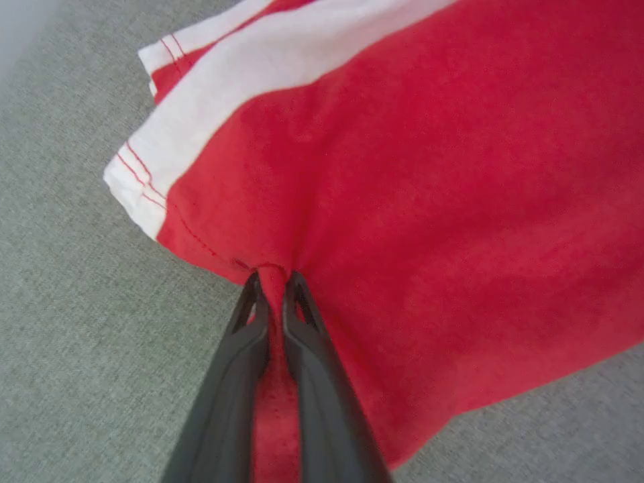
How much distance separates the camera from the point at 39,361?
136mm

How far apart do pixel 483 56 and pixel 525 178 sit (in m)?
0.049

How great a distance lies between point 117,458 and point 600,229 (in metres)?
0.207

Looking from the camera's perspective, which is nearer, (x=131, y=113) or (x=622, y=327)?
(x=622, y=327)

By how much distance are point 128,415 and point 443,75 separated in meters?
0.186

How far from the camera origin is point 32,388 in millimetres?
135

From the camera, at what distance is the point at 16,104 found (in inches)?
6.02

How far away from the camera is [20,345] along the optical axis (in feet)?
0.450

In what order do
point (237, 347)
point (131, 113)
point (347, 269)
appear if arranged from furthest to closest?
point (131, 113) → point (347, 269) → point (237, 347)

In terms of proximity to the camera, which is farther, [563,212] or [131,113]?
[131,113]

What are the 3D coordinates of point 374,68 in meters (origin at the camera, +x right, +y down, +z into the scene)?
(0.019, -0.065, 0.123)

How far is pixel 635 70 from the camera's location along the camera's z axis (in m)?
0.127

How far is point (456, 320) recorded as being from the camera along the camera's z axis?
0.117 meters

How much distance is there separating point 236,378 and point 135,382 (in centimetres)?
9.9

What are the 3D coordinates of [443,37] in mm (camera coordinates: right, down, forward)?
(45, -77, 124)

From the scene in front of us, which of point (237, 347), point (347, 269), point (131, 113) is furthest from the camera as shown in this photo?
point (131, 113)

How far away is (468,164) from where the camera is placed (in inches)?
4.91

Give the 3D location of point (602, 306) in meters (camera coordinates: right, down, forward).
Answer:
(0.096, 0.022, 0.120)

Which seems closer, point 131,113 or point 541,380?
point 541,380

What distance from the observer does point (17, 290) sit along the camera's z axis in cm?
14.0

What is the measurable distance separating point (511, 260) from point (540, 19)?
0.094 meters

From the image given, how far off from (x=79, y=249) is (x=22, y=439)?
0.296 ft

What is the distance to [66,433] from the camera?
0.433 feet
